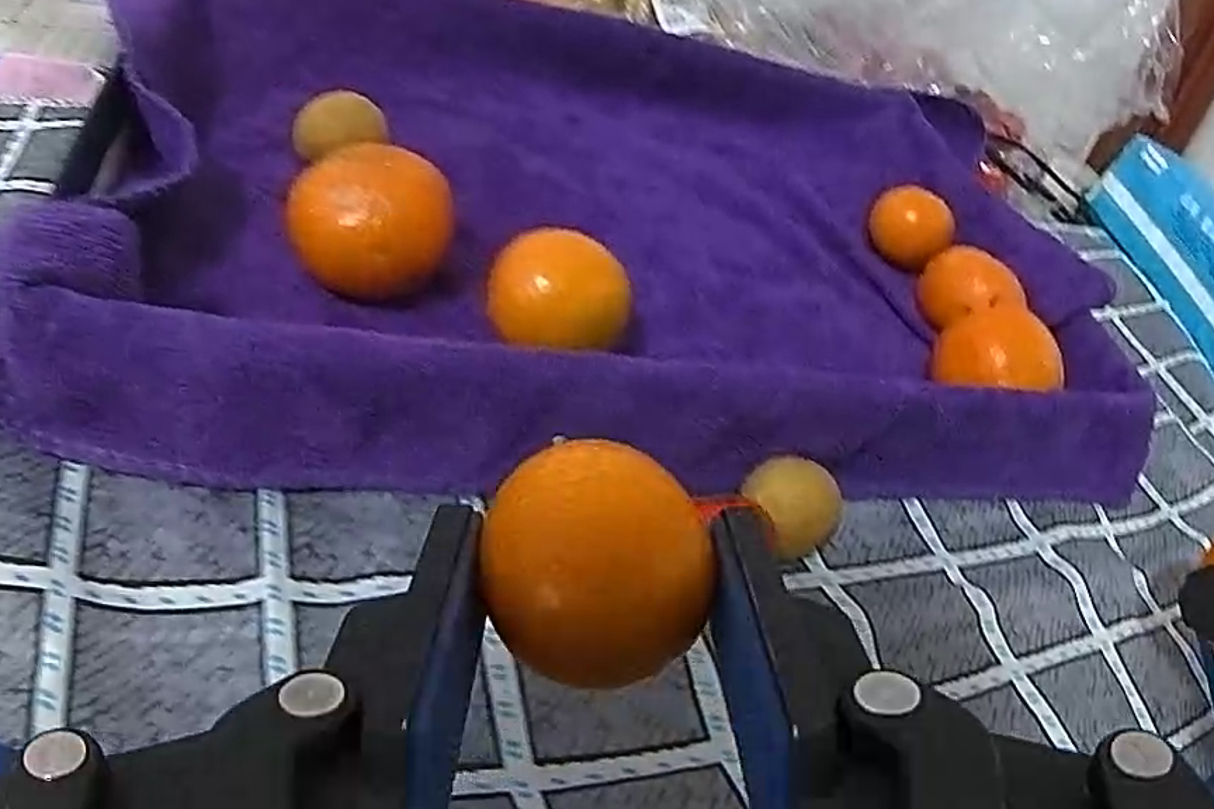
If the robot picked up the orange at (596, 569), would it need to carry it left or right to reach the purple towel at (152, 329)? Left.
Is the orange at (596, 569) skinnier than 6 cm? Yep.
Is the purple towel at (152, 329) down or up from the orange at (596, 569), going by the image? Up.
